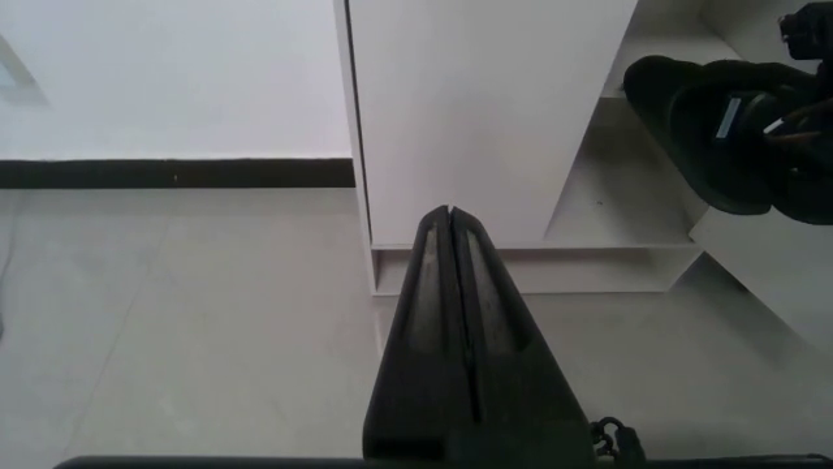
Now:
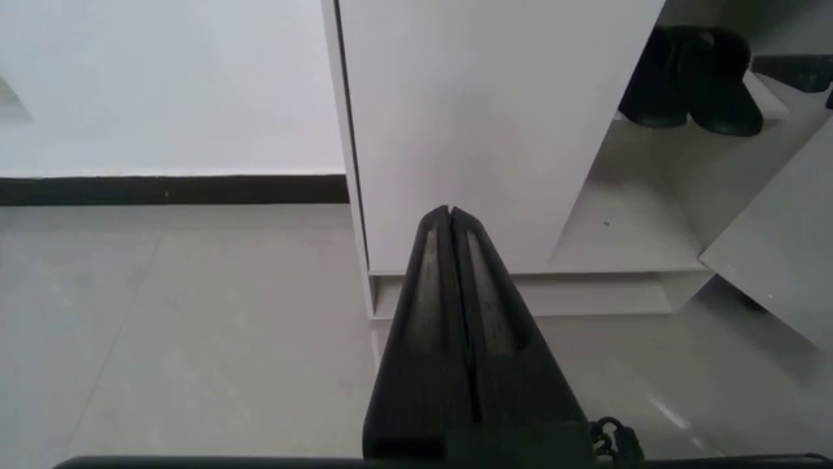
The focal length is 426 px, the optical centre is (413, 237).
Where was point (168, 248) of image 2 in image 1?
[176, 229]
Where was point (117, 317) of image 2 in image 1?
[128, 294]
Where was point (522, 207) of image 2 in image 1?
[518, 181]
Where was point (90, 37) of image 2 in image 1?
[104, 21]
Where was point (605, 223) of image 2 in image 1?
[598, 202]
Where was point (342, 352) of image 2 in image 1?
[346, 326]
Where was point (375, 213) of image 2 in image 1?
[379, 186]
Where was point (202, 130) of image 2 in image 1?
[210, 114]
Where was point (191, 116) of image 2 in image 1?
[200, 100]
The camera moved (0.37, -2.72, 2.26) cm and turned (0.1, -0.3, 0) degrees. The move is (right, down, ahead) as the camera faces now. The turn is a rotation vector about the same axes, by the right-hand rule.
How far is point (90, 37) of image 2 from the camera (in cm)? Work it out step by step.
In image 1: (104, 21)
Lens distortion: small
With the camera's turn undone = (104, 21) rotated by (-0.1, 0.3, 0) degrees = (108, 23)
Parallax in x = 108 - 90 = 18 px
Pixels from centre = 108 - 413 = -305 px
Depth = (focal length · move right - pixels from centre · move ahead) / parallax = (426 · 0.37 - (-305) · 2.26) / 18 = (157.62 - (-689.3)) / 18 = 846.92 / 18 = 47.1 cm
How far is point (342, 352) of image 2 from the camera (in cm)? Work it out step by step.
In image 1: (346, 326)
Lens distortion: small
With the camera's turn undone = (346, 326) rotated by (-0.1, 0.3, 0) degrees = (348, 327)
Parallax in y = 327 - 352 = -25 px
Pixels from centre = 327 - 237 = 90 px
Depth = (focal length · move down - pixels from centre · move ahead) / parallax = (426 · (-2.72) - 90 · 2.26) / (-25) = (-1158.72 - 203.4) / (-25) = -1362.12 / (-25) = 54.5 cm
